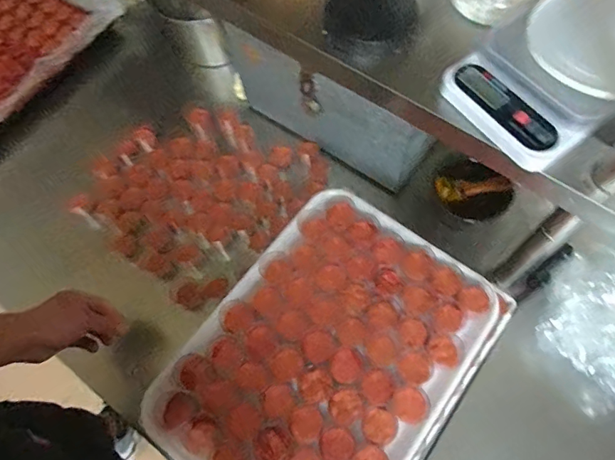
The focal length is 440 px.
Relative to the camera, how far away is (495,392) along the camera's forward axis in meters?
0.70

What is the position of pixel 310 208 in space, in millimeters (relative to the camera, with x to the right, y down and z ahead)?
(6, -31, 654)

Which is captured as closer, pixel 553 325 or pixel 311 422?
pixel 311 422

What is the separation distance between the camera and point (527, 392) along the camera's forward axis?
68.5 centimetres

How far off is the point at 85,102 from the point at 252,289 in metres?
0.70

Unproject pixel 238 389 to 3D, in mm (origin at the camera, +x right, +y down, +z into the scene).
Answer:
(-86, 202, 564)

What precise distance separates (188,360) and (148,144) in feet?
1.49

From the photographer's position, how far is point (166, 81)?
1078 mm

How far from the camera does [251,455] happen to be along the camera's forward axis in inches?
20.77

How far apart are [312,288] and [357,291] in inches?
2.45

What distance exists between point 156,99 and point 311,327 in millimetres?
758

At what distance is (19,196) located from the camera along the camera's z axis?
86.7 cm

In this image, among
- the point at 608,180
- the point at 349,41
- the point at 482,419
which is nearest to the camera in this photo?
the point at 608,180

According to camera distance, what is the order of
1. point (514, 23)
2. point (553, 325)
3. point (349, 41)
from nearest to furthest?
point (514, 23)
point (349, 41)
point (553, 325)

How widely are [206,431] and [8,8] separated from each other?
1.01 m

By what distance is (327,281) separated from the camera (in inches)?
24.15

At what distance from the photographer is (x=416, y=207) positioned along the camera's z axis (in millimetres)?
899

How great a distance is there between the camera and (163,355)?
0.69 meters

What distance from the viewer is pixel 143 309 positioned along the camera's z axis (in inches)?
28.28

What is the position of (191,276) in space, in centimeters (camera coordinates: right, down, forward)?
(-19.0, 7.7, 74.7)

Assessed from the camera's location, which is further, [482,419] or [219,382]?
[482,419]

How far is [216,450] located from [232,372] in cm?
9.0

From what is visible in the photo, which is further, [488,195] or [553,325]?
[488,195]
